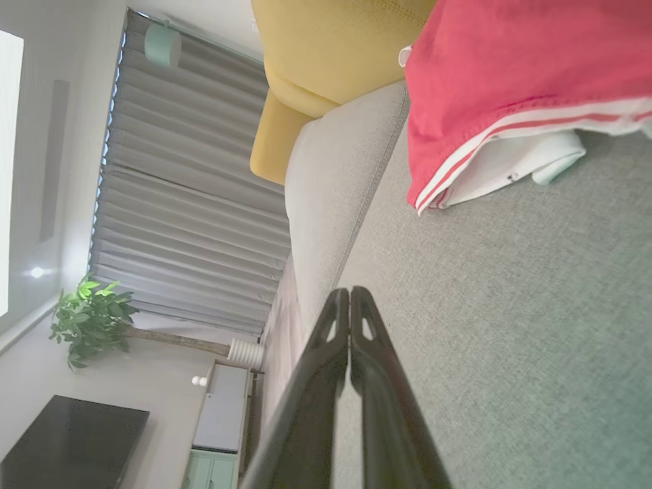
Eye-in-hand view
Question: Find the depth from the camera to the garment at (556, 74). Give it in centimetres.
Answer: 13.8 cm

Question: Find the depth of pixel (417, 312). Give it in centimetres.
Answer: 22.4 cm

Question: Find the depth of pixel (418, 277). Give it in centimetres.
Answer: 23.6 cm

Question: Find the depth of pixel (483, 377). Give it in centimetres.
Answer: 15.6 cm

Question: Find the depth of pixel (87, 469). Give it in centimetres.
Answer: 207.3 cm

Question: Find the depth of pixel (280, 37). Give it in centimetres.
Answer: 85.6 cm

